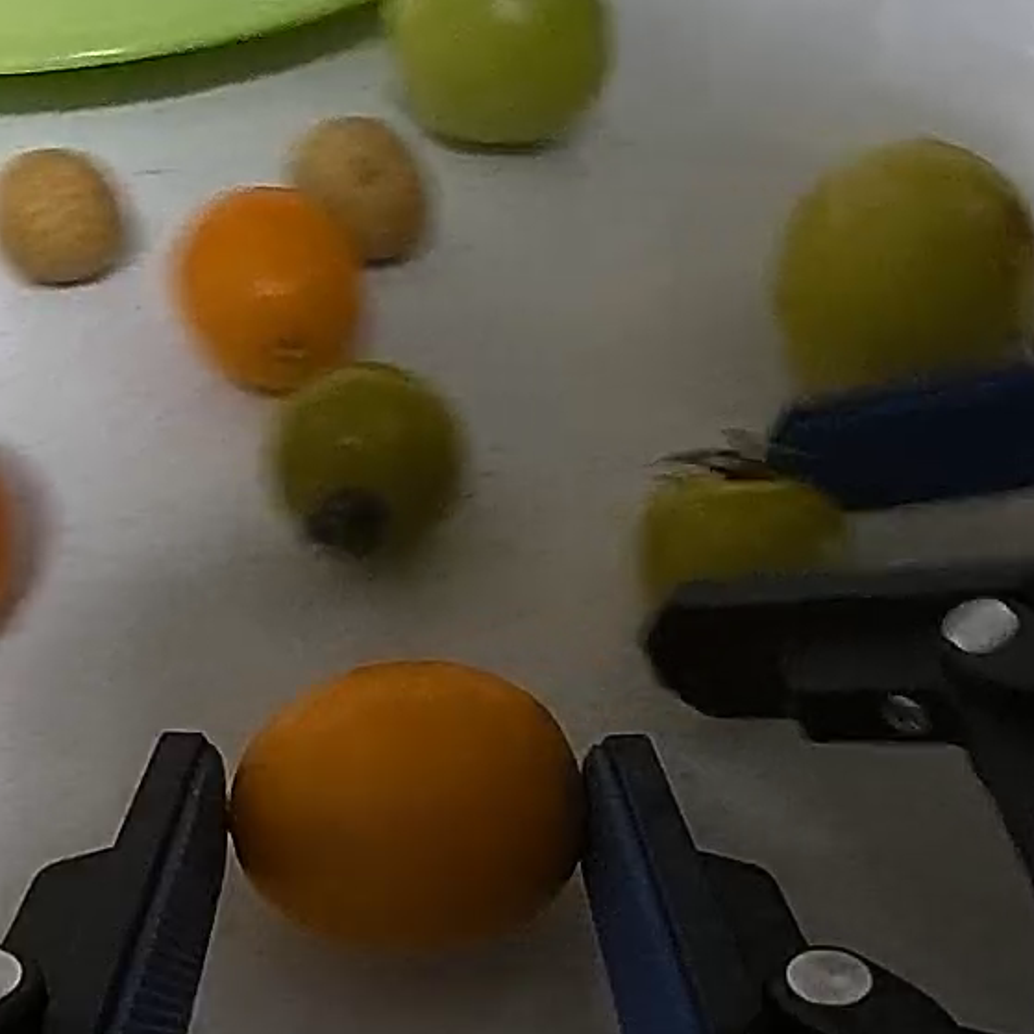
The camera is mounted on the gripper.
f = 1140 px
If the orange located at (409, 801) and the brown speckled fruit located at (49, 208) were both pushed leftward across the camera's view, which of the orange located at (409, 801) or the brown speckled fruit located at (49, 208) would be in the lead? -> the brown speckled fruit
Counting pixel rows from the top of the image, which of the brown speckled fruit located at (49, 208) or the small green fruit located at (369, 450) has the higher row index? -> the small green fruit
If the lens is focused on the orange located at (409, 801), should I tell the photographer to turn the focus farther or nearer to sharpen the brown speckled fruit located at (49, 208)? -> farther
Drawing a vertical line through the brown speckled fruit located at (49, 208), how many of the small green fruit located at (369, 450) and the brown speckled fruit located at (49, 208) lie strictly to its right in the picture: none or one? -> one
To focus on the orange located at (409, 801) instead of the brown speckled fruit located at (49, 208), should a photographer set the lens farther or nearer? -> nearer
